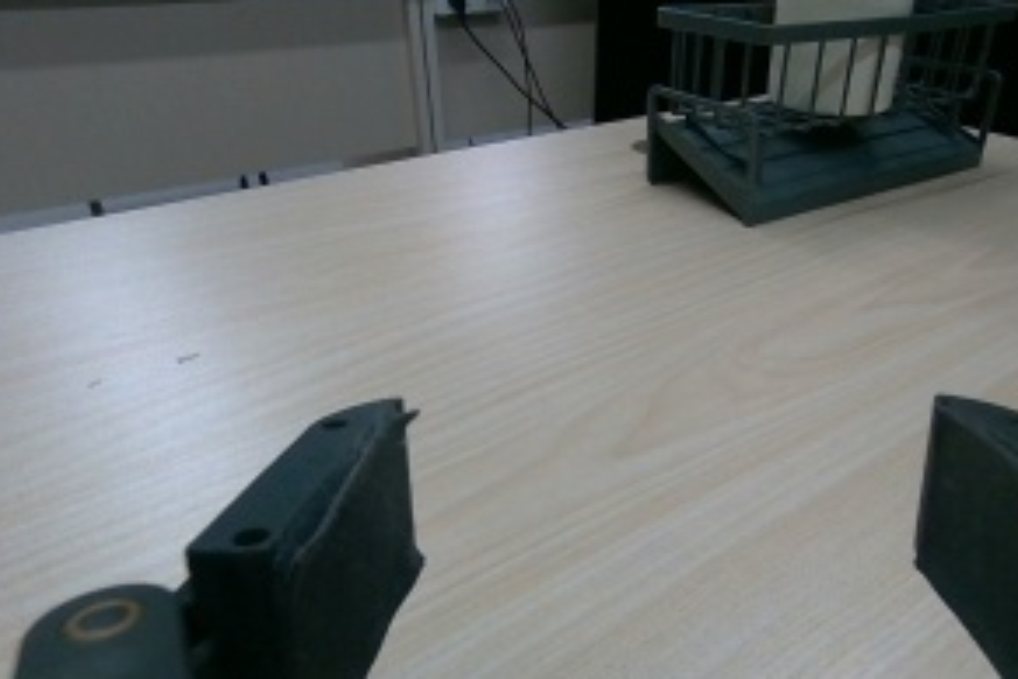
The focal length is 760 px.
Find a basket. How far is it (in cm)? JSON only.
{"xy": [785, 159], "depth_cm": 47.0}
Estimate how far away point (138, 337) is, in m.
0.313
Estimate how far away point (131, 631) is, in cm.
6.2
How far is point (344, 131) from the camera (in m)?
1.633
